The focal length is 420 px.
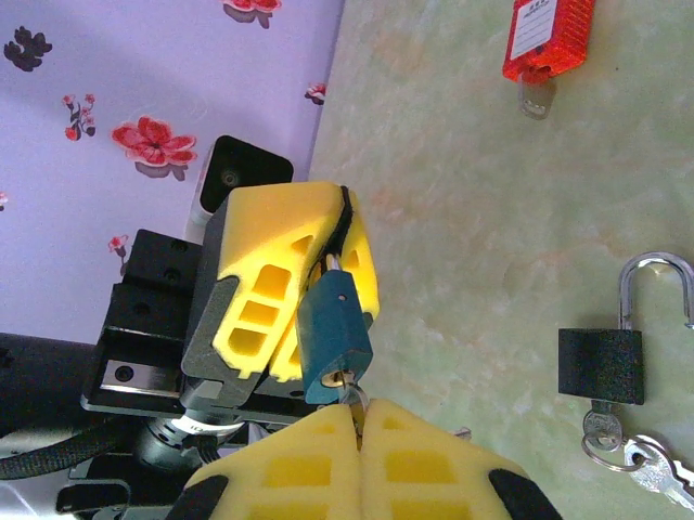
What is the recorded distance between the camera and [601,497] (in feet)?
0.553

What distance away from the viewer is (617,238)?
0.181 m

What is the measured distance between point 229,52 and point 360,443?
705mm

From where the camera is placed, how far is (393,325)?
0.339m

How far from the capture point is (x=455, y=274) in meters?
0.278

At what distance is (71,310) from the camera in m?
0.627

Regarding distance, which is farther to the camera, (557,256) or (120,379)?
(557,256)

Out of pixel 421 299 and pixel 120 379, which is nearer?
pixel 120 379

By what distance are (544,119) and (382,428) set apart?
0.696 feet

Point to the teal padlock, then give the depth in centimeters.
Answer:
(334, 340), 9.9 centimeters

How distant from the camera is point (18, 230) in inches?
23.15

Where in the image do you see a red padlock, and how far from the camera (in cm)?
(544, 38), 21.1 cm

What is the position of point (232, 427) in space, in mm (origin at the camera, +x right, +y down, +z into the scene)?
(-50, 71, 180)

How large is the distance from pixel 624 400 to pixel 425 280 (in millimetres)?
164

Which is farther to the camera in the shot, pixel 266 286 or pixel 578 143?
pixel 578 143

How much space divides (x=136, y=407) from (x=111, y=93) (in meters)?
0.608

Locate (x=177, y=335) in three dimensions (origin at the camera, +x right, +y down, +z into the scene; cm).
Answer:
(-6.3, 2.7, 15.4)

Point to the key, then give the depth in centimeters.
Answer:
(352,398), 9.1 centimeters

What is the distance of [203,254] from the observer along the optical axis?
14.9 centimetres

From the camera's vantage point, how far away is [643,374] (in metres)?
0.162
